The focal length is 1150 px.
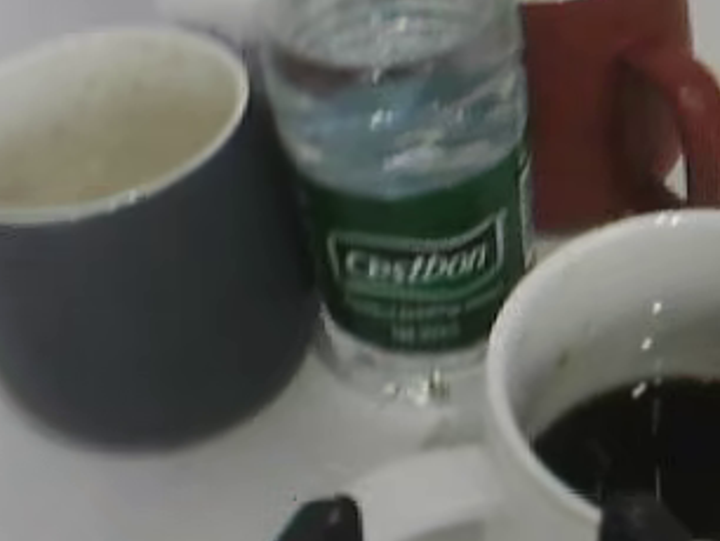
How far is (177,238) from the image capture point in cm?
26.4

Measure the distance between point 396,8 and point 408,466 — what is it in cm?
9.3

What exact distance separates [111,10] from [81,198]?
121mm

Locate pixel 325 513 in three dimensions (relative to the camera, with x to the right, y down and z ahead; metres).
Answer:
(-0.003, 0.023, 0.112)

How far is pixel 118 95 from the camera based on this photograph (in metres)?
0.318

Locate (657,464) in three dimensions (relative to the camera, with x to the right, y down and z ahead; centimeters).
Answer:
(6.1, 4.0, 23.2)

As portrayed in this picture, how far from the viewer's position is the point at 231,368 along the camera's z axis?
11.48 inches

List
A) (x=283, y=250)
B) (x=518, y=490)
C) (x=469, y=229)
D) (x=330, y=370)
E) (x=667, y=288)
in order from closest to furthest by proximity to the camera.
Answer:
1. (x=518, y=490)
2. (x=667, y=288)
3. (x=469, y=229)
4. (x=283, y=250)
5. (x=330, y=370)

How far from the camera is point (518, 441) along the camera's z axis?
19.2cm

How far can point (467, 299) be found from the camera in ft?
0.906

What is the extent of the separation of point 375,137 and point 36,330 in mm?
93

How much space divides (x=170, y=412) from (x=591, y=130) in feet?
0.447

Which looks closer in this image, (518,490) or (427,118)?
(518,490)

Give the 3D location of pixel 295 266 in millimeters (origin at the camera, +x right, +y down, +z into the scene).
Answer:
(-16, -1, 296)

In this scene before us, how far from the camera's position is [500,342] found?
0.211 meters

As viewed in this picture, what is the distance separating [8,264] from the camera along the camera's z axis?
0.867 ft

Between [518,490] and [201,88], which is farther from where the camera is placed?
[201,88]

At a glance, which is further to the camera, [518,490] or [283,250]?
[283,250]

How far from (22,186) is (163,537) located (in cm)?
9.7

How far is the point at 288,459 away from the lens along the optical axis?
0.301 metres

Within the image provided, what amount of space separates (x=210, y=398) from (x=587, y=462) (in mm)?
105

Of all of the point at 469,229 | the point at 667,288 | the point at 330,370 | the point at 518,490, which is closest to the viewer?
the point at 518,490

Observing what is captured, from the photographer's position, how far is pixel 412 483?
20.3 centimetres
